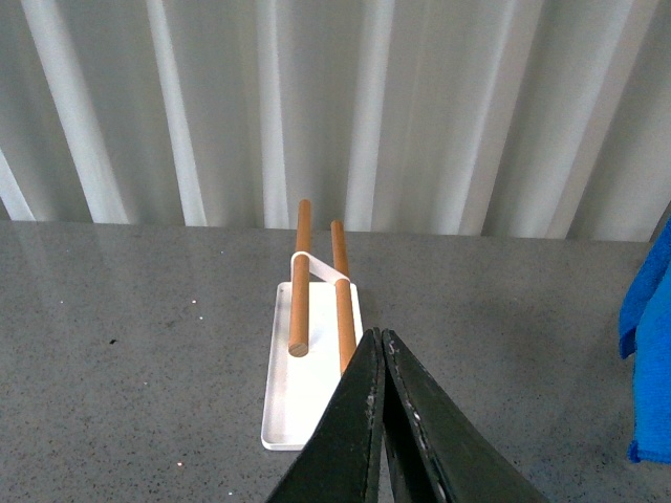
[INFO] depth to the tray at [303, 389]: 0.430 m
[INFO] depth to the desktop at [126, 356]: 0.460 m
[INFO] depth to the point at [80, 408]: 0.400 m
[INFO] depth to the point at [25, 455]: 0.357 m
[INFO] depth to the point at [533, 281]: 0.636 m
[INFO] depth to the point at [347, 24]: 0.575 m
